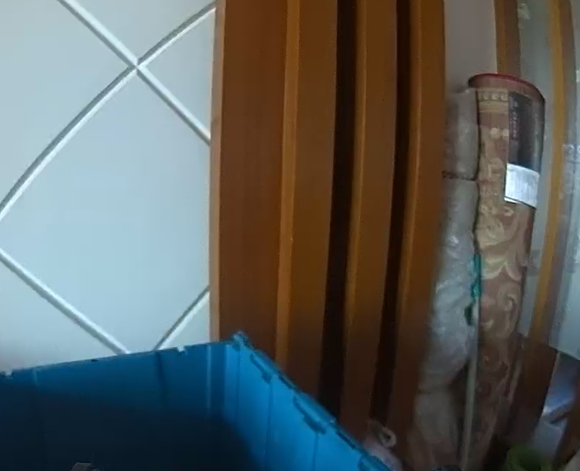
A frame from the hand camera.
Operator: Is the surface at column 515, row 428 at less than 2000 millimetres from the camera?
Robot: yes
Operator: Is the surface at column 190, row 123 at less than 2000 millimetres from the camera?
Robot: yes
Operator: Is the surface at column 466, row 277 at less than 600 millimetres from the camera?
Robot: no
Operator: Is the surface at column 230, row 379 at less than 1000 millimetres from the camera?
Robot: yes
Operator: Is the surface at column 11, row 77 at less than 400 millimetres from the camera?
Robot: no
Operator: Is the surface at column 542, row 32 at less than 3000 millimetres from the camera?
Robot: yes
